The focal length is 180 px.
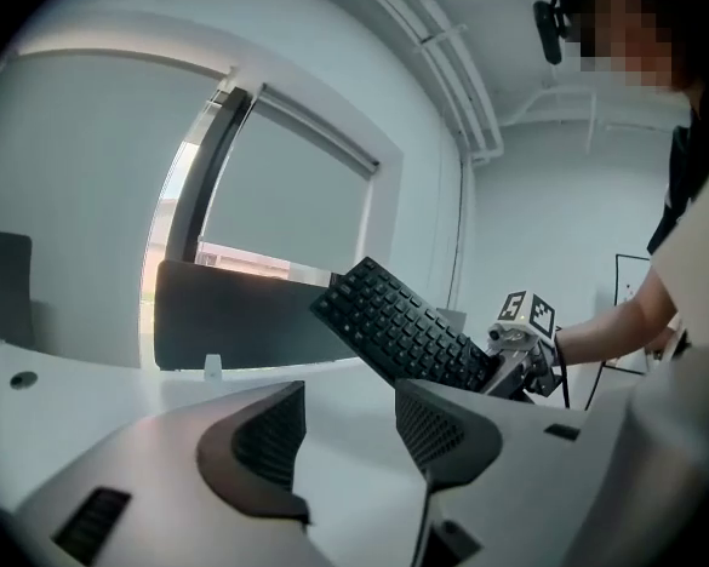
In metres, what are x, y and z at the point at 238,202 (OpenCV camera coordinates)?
(-0.392, -0.279, 0.534)

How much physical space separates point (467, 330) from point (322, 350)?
170.1 cm

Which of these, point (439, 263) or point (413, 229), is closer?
point (413, 229)

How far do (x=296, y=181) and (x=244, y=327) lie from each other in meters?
0.596

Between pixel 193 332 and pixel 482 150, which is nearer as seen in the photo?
pixel 193 332

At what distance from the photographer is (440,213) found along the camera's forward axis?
122.7 centimetres

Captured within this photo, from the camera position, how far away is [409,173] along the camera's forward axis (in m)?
0.889

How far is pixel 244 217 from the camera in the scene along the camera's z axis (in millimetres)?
555

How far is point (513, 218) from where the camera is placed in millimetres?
1483

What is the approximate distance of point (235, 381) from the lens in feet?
1.108

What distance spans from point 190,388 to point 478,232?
2.314 metres

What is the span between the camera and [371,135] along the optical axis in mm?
738

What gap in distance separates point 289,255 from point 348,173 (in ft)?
1.700

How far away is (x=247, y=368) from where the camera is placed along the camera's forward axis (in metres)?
0.378

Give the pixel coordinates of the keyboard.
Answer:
(402, 322)

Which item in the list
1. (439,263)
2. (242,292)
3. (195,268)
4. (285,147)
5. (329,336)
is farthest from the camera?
(439,263)

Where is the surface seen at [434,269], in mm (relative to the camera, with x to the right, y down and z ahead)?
(558, -101, 1224)

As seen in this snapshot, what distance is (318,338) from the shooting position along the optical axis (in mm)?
505
